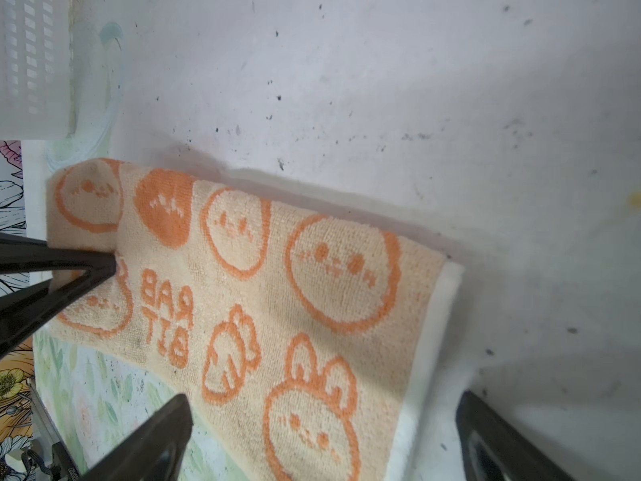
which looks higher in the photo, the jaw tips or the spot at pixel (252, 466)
The jaw tips
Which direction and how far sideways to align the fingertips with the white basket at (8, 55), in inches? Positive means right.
-11.2
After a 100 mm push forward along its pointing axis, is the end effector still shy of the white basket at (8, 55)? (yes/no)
Yes
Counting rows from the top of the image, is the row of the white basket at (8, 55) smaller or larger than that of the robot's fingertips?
Smaller
